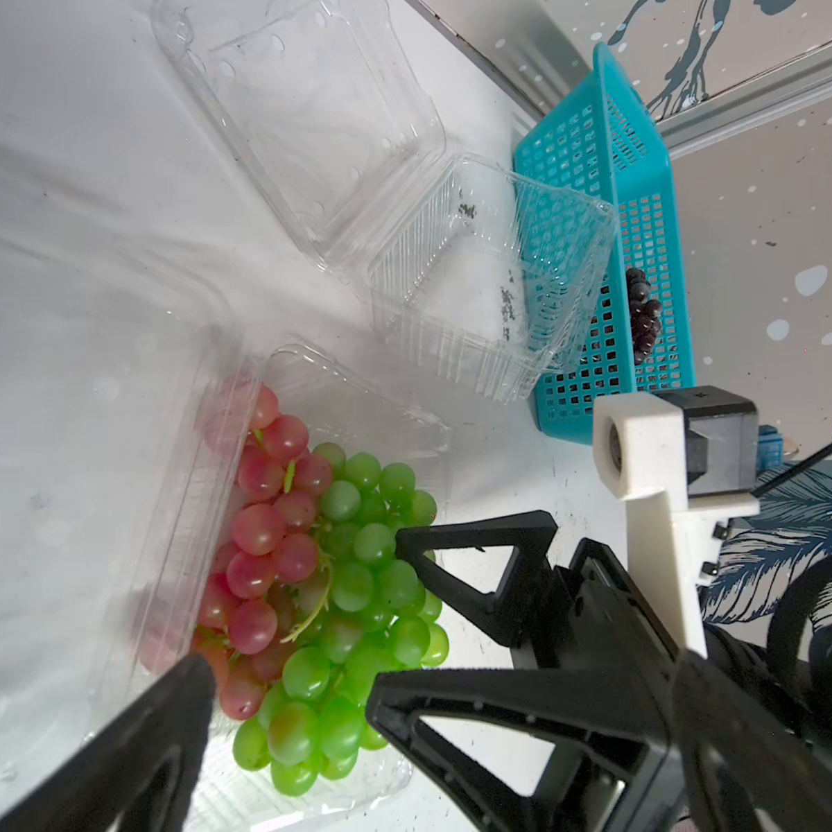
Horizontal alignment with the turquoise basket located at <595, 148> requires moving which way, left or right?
right

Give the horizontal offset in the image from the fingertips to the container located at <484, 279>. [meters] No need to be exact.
right 0.04 meters

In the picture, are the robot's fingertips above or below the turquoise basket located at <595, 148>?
below

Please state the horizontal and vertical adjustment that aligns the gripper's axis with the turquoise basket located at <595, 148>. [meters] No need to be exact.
right 0.13 meters; up 0.09 meters

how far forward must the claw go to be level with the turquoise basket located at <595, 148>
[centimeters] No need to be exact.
39 centimeters

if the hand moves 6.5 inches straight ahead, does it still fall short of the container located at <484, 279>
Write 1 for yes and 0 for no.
1

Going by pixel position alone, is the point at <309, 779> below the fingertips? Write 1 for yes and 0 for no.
1

